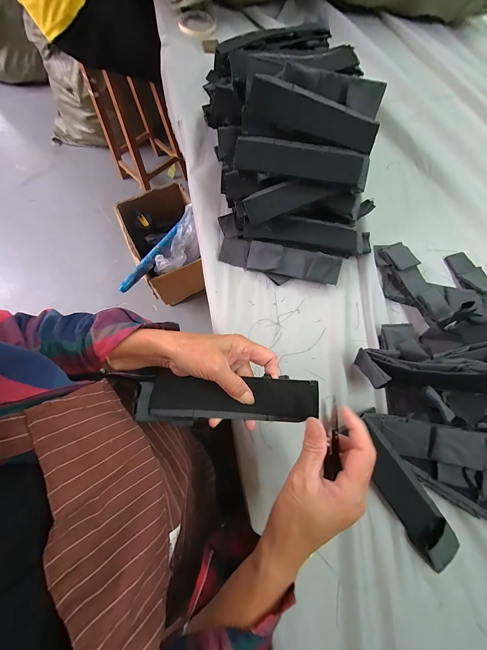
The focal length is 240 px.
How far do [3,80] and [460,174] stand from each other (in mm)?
2533

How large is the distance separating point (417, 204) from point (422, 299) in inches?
9.17

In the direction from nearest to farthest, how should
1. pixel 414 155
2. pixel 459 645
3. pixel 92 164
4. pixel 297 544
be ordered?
1. pixel 297 544
2. pixel 459 645
3. pixel 414 155
4. pixel 92 164

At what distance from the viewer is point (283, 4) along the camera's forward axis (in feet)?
2.109

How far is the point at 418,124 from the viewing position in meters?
0.548

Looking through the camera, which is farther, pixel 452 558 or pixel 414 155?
pixel 414 155

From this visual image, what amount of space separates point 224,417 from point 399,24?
3.720 ft

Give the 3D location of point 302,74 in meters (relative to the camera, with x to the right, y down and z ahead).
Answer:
(0.079, -0.335, 0.323)

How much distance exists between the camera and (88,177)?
1.395 m

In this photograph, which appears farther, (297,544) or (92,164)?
(92,164)

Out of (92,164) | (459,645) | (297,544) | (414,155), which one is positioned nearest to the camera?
(297,544)

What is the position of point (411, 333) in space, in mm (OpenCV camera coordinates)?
(252, 13, 362)

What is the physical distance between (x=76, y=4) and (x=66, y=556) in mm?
1230

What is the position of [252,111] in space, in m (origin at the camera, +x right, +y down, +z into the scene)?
(0.013, -0.292, 0.330)

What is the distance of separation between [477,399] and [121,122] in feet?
5.181

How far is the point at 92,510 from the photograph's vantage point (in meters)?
0.176

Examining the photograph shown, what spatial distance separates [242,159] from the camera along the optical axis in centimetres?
35.2

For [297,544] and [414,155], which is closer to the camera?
[297,544]

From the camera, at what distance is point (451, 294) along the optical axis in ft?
1.311

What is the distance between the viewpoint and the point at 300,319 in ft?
1.291

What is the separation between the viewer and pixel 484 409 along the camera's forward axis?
309mm

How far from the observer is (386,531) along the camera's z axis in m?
0.311

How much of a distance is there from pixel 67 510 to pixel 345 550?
13.02 inches
